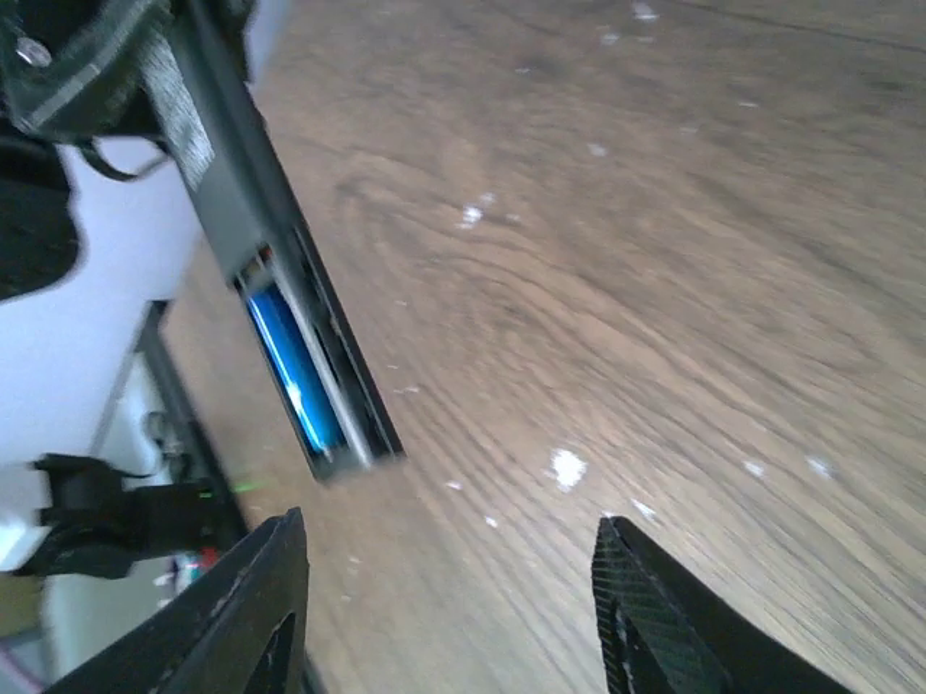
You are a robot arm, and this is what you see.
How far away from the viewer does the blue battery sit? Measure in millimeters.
146 millimeters
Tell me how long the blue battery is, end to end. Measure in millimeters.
45 millimeters
